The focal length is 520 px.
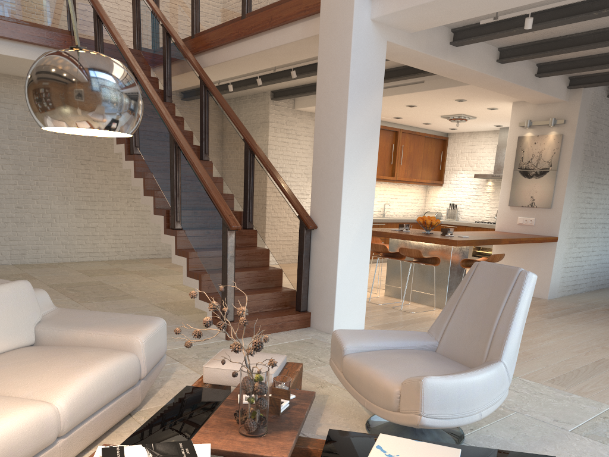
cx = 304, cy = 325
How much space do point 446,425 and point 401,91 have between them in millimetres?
6420

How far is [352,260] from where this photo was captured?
5095 millimetres

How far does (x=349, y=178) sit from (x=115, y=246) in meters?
5.98

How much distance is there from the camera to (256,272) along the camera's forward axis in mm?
5426

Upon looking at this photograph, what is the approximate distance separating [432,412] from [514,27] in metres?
4.20

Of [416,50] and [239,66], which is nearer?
[416,50]

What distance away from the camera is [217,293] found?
5.15m

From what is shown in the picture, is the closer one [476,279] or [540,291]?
[476,279]

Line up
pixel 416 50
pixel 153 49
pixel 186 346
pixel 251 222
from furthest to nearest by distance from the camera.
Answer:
pixel 153 49
pixel 251 222
pixel 416 50
pixel 186 346

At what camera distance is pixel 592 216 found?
802cm

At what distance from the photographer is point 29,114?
26.6 feet

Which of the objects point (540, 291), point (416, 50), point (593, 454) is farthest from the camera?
point (540, 291)

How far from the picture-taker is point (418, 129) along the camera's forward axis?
11.0 m

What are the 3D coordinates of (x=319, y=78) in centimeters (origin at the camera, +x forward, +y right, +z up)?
(486, 14, 231)

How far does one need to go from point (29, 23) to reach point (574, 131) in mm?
7327

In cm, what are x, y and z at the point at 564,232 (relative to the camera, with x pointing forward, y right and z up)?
(754, 379, 134)

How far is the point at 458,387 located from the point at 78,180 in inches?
324

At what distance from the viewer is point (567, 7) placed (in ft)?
14.7

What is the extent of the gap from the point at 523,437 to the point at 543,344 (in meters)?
2.41

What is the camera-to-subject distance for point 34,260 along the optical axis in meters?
8.60

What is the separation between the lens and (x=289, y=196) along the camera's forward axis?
527 cm

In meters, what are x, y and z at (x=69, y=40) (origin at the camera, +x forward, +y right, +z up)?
(6.91, -3.13, 3.79)

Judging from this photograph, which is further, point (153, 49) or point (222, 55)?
point (153, 49)
